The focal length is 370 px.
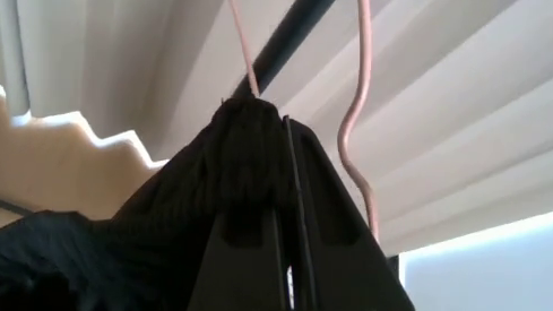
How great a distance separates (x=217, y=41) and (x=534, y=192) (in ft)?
2.471

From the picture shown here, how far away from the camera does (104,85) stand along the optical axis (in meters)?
0.965

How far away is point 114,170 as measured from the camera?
117.7 cm

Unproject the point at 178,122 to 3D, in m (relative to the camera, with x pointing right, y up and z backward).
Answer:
(-0.295, 0.098, -1.063)

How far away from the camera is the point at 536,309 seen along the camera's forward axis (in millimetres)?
932

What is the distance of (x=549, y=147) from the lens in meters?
0.721

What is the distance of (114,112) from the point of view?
107.9 centimetres

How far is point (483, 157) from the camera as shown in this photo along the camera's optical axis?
795mm

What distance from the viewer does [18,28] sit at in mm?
802

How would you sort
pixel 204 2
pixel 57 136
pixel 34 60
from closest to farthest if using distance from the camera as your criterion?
pixel 204 2 < pixel 34 60 < pixel 57 136

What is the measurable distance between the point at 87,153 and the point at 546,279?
1336mm

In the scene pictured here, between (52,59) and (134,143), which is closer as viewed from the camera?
(52,59)

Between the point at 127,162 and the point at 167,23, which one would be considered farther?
the point at 127,162

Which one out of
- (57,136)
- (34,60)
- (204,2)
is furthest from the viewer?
(57,136)

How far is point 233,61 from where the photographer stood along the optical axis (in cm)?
82.4

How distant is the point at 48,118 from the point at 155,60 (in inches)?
21.08

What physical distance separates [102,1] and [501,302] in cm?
124.2

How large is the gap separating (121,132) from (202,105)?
15.53 inches

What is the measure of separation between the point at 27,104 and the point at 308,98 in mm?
857

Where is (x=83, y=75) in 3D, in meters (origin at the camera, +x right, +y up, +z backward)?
(-0.525, 0.218, -0.939)

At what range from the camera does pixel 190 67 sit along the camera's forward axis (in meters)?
0.863

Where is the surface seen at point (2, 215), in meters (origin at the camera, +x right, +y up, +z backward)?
(-0.769, -0.169, -0.957)

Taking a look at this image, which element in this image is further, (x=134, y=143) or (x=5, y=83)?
(x=134, y=143)
